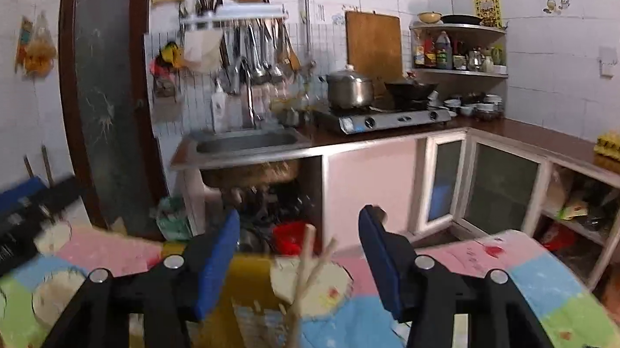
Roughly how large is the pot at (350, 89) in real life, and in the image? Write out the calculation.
Actual size ~ 22.7 cm
Edges: (327, 89), (372, 84)
Size in the image = sqrt((372 - 327)**2 + (89 - 84)**2) = 45 px
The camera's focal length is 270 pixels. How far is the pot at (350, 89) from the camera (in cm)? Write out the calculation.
Distance from the camera = focal length * actual size / size in the image = 270 * 22.7 / 45 = 136.2 cm
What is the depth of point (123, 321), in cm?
6.1
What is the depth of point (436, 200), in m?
1.382
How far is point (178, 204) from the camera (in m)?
1.403
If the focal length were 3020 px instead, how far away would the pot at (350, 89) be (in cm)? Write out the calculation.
Distance from the camera = focal length * actual size / size in the image = 3020 * 22.7 / 45 = 1523.4 cm
